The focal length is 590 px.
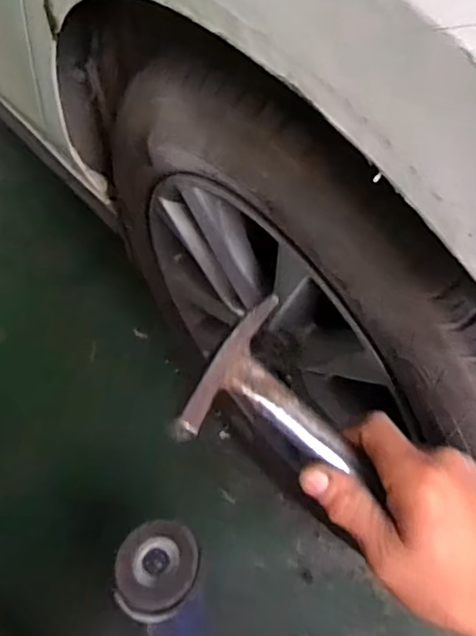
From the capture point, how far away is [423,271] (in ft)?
1.160

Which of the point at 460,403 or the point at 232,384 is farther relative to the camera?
the point at 460,403

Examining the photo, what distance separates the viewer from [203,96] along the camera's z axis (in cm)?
43.9

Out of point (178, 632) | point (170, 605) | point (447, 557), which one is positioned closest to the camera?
point (447, 557)

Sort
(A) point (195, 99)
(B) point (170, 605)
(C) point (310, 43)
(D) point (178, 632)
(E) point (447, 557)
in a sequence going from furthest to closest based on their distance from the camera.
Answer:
1. (D) point (178, 632)
2. (B) point (170, 605)
3. (A) point (195, 99)
4. (E) point (447, 557)
5. (C) point (310, 43)

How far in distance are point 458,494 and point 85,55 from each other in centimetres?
64.6

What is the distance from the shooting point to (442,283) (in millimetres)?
352

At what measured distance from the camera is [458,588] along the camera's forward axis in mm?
315

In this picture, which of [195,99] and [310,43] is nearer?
[310,43]

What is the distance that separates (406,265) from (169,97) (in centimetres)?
24.9

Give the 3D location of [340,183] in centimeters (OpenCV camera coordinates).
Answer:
(6.5, -8.5, 36.0)

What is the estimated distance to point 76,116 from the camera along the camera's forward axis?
767 mm

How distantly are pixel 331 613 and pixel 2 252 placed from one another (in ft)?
2.796

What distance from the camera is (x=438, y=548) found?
1.039ft

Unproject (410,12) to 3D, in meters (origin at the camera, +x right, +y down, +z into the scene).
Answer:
(0.066, -0.116, 0.208)

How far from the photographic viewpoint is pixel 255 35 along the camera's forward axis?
286 mm

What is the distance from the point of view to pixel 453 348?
1.196 feet

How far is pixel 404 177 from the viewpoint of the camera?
0.263 metres

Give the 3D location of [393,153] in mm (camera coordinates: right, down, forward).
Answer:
(71, -75, 260)

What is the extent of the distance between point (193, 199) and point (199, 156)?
9.3 centimetres

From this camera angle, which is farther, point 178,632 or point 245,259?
point 178,632

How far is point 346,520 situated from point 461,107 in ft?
0.745

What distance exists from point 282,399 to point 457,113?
0.190m
